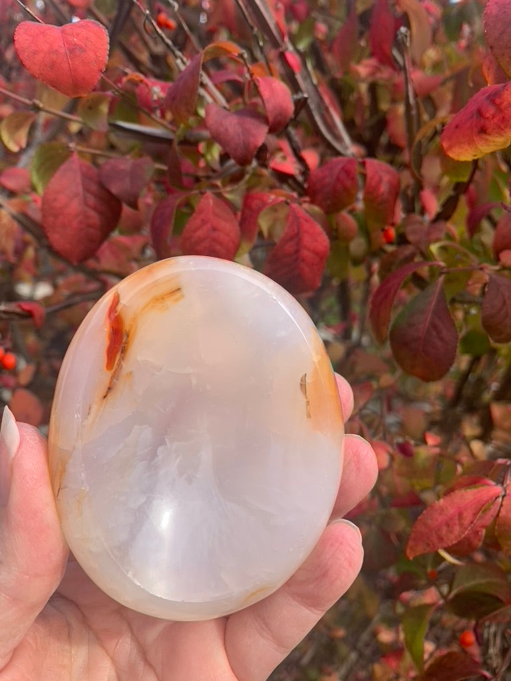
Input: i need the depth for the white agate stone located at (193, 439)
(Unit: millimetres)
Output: 249 mm
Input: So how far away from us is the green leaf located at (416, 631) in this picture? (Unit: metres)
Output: 0.315 m
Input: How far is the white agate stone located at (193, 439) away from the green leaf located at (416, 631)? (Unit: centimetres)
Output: 12.4 cm
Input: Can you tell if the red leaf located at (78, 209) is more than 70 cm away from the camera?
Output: no
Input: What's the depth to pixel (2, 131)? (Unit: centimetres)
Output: 29.7 cm
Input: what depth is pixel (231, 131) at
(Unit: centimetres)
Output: 26.5 cm
